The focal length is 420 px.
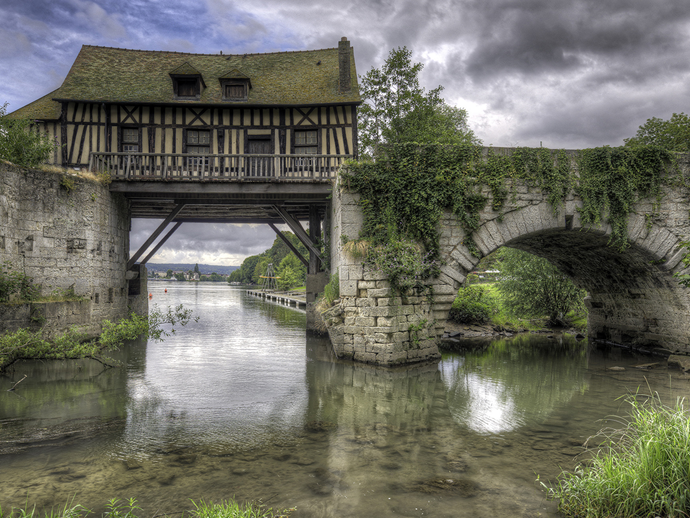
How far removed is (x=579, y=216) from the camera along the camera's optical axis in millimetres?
8949

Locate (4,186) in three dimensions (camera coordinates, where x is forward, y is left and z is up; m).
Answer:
(8.57, 7.19, 1.53)

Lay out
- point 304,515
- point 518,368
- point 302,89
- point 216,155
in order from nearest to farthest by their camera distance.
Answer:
point 304,515 < point 518,368 < point 216,155 < point 302,89

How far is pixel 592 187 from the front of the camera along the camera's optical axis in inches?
355

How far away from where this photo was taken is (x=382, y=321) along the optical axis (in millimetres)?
8338

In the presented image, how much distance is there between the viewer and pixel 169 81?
13133mm

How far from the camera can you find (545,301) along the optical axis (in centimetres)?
1534

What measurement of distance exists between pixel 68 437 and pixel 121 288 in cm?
823

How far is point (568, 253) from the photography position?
11.4m

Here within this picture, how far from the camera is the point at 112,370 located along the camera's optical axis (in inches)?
324

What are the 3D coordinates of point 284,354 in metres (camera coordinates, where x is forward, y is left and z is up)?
(10.26, 1.50, -2.33)

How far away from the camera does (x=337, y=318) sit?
8.79 metres

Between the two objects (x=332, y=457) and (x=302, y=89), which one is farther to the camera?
(x=302, y=89)

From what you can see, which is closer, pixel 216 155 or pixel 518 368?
pixel 518 368

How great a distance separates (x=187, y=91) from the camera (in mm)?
12504

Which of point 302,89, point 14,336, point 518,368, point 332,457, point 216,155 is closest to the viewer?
point 332,457

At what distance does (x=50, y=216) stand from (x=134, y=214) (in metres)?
5.23

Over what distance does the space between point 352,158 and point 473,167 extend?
270cm

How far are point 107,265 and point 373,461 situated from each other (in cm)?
949

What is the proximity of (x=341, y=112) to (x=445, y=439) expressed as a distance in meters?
10.3

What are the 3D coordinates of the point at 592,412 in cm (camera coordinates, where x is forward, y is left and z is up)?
(589, -337, -209)

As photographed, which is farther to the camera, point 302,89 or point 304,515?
point 302,89

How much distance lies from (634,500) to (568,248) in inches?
359
